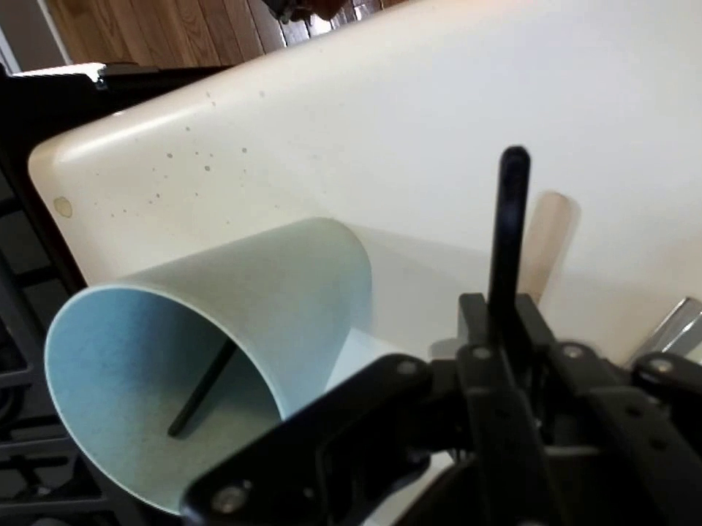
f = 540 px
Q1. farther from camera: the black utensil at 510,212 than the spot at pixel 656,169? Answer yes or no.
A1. No.

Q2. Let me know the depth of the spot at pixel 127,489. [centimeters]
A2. 19.7 cm.

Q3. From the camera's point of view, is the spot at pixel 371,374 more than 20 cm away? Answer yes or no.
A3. No.

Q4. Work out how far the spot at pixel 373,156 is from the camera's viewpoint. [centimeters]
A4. 25.4 cm.

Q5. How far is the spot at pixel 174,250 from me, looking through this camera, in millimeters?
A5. 319 mm.

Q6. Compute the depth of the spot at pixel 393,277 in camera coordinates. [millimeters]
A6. 273 mm.

